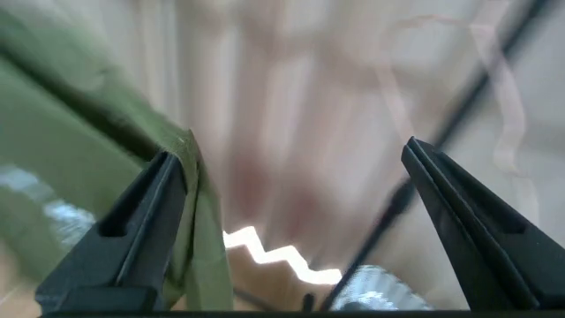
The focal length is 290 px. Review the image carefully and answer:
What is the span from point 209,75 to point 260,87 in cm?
12.9

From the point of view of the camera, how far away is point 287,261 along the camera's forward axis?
1092 mm

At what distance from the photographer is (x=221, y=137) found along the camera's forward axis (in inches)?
32.29

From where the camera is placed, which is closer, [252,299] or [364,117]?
[364,117]

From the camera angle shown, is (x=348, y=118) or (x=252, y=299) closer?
(x=348, y=118)

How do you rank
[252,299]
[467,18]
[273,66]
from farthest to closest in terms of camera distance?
[252,299] > [273,66] > [467,18]

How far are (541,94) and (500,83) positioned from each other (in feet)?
0.22

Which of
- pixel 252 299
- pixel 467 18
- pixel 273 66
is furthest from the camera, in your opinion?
pixel 252 299

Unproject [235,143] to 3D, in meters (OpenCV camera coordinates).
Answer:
(-0.134, -0.044, 0.824)

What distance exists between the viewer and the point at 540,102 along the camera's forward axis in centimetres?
50.3

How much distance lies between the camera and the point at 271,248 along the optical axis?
111.4cm

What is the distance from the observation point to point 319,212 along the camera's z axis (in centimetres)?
92.1

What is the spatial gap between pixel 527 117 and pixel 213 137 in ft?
2.36

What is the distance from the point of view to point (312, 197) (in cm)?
89.0

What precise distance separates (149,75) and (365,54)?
545 millimetres

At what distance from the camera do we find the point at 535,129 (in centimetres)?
53.3

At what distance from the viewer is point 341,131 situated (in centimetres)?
69.8

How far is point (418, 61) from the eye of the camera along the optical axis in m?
0.53

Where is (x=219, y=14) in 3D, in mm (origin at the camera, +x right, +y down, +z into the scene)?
(-128, -296, 583)

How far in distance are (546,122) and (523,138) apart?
0.142 ft

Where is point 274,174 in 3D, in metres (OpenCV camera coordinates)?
(-0.021, 0.047, 0.870)

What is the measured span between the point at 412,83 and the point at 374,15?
15.1 centimetres
